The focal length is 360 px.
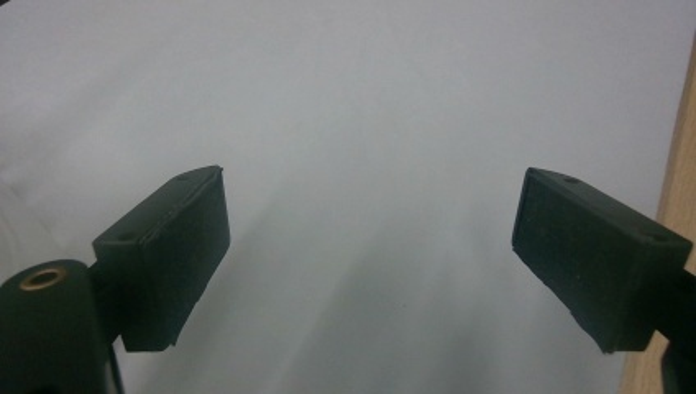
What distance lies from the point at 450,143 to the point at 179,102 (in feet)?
0.517

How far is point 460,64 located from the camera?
195mm

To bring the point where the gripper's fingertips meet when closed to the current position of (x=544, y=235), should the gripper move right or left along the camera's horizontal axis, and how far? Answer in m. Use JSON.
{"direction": "right", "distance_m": 0.045}

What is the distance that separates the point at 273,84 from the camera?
0.680 feet

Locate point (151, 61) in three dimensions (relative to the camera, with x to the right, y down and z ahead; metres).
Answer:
(-0.133, -0.092, 0.240)

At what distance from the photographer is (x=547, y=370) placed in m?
0.110

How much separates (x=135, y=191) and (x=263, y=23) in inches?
5.70

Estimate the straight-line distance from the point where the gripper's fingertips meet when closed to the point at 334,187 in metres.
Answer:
0.053

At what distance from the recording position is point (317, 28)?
233mm

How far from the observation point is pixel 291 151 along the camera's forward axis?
0.576ft

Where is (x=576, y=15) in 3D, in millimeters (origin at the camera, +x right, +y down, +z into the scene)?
(133, -106, 206)

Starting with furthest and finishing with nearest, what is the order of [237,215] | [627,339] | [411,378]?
[237,215], [411,378], [627,339]

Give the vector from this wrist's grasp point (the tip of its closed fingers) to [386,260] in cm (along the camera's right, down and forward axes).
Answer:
(1.0, 2.9, 3.0)

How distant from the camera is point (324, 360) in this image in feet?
0.395

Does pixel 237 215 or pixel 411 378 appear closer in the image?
pixel 411 378

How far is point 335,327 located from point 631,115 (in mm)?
161

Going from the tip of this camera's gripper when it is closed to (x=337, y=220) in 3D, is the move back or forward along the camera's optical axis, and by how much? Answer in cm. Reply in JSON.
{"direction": "forward", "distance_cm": 4.3}

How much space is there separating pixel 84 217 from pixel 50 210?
0.90 inches

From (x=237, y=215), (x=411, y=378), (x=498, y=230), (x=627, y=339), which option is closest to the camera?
(x=627, y=339)

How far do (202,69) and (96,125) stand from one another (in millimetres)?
71

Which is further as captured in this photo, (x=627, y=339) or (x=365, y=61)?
(x=365, y=61)

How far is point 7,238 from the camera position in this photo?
0.167m

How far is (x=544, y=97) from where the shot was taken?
174mm

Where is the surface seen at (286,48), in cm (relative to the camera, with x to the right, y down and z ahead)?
(-3.9, -9.5, 22.6)

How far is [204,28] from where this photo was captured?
25.4cm

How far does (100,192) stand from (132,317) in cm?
13.9

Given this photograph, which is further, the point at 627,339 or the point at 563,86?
the point at 563,86
